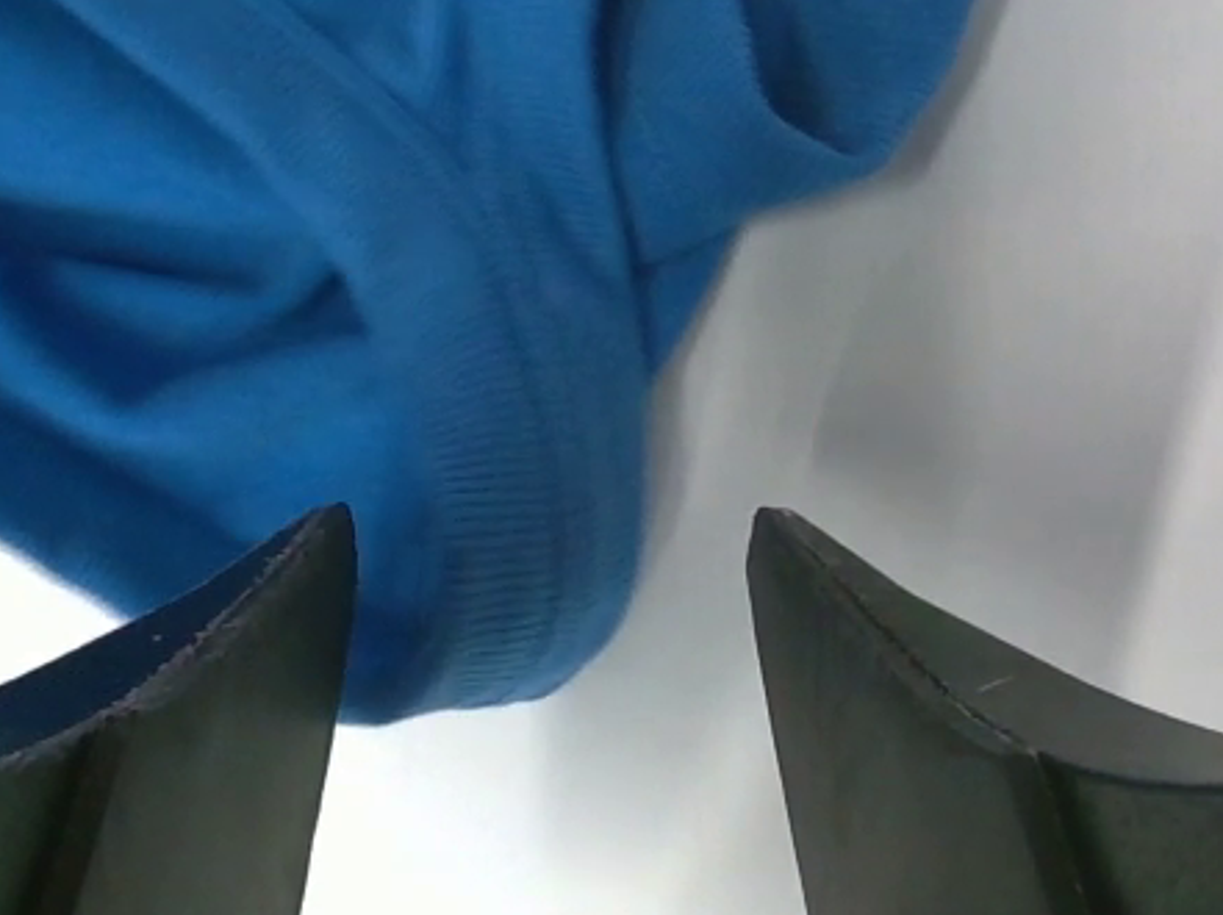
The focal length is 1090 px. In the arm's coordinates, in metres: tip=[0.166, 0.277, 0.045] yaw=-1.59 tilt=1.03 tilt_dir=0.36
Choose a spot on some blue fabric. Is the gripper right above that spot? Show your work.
Blue fabric: pixel (198, 142)
Spot straight below the gripper: (572, 534)
Error right in the picture ≈ -0.048 m
Error up in the picture ≈ 0.057 m
Picture right, in the arm's axes = (cos(yaw), sin(yaw)) = (cos(-1.59), sin(-1.59)) = (-0.019, -1.000)
Picture up, in the arm's axes = (-sin(yaw), cos(yaw)) = (1.000, -0.019)
Move = error right × picture right + error up × picture up = -0.048 × (-0.019, -1.000) + 0.057 × (1.000, -0.019) = (0.058, 0.047) m
Target = tip + move = (0.166, 0.277) + (0.058, 0.047) = (0.224, 0.324) m
Length of the move = √(0.058² + 0.047²) = 0.075 m
Lined up (within 0.02 m)? 0.075 ≥ 0.02, so no
